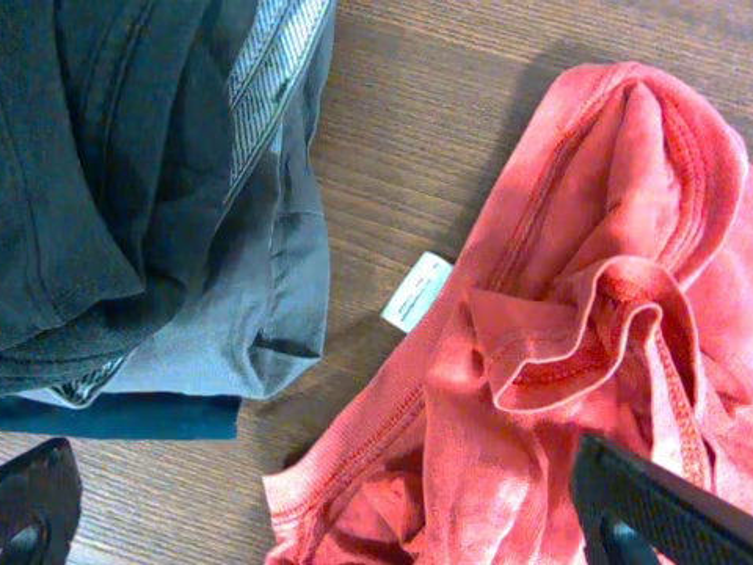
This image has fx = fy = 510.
In a per-half count of items, which half's total, left or right, does the dark garment at pixel column 127, row 416 not add to?

right

Suppose a sheet of paper hides the photo's right half. Would most of the fabric at pixel column 626, row 324 be hidden?

yes

